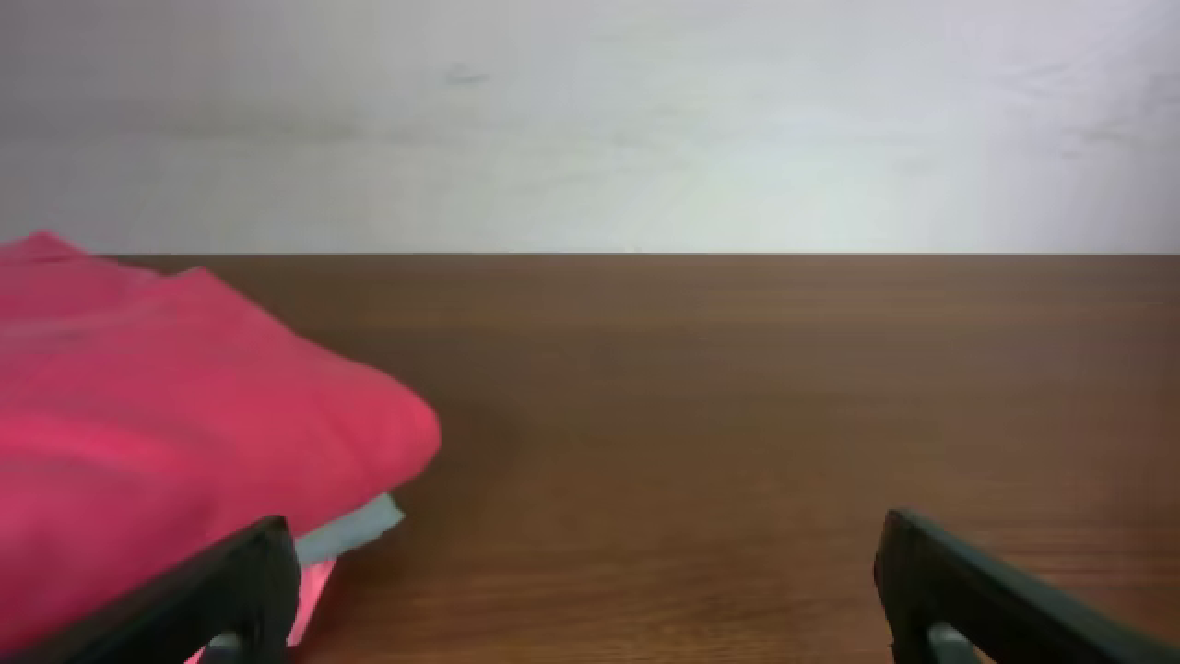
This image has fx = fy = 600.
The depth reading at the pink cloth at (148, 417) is twenty centimetres.
